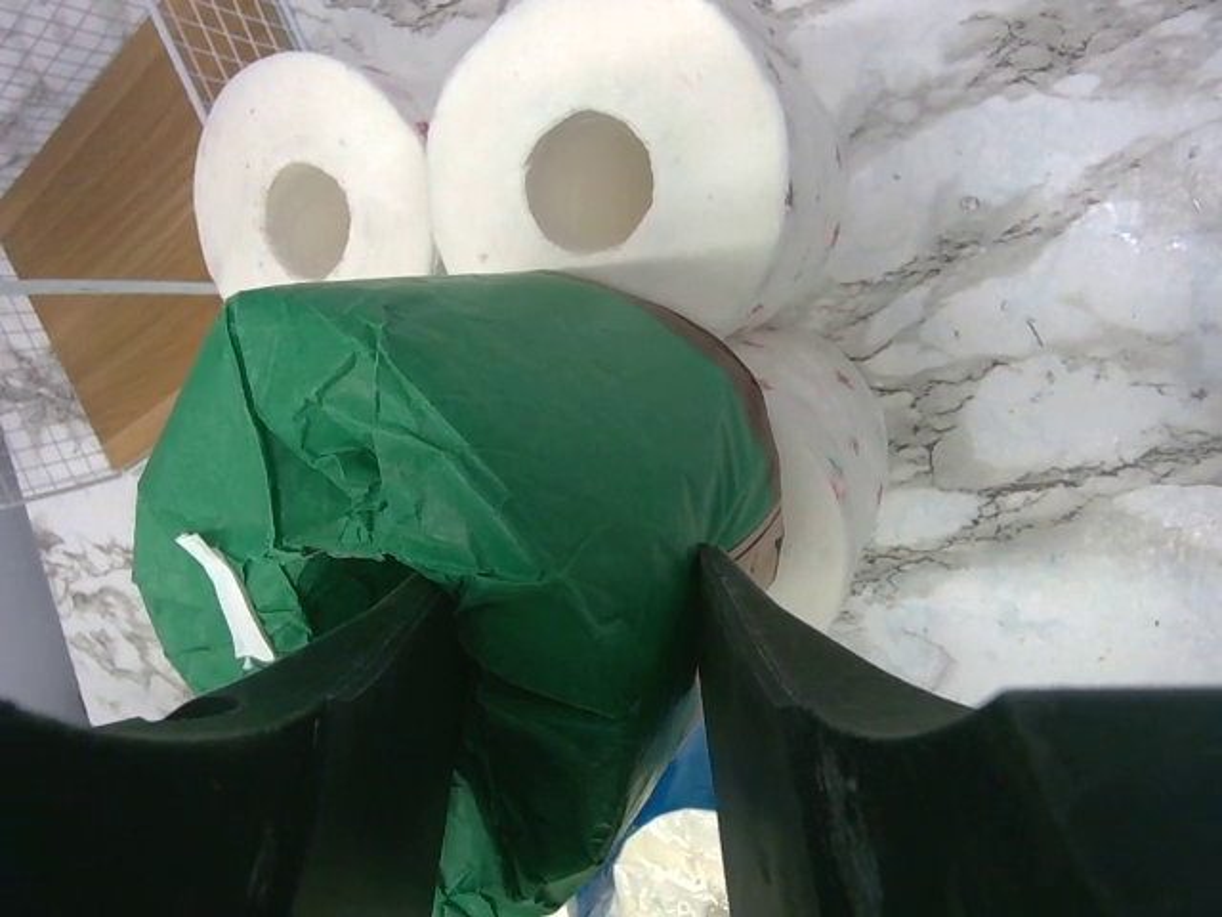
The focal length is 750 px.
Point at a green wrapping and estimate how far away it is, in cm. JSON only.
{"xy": [527, 440], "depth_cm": 11.5}
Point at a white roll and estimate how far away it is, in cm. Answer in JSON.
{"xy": [312, 172], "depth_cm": 25.0}
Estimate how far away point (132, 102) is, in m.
0.414
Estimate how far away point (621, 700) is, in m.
0.110
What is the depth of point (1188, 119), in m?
0.238
